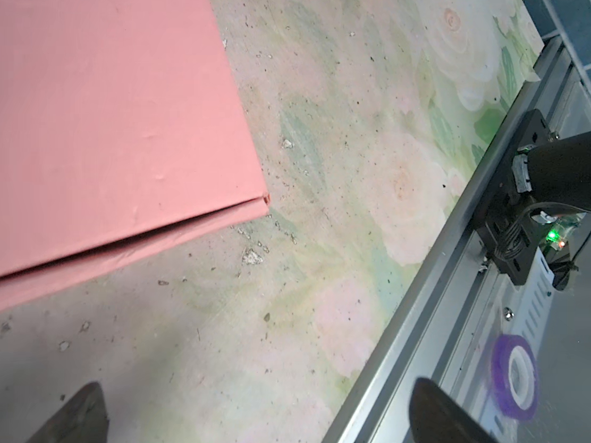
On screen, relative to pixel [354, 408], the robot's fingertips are higher.
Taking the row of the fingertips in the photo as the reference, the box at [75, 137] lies above it.
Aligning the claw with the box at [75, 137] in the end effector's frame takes 5.3 centimetres left and 5.2 centimetres up.
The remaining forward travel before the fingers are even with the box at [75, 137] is 4.4 centimetres.
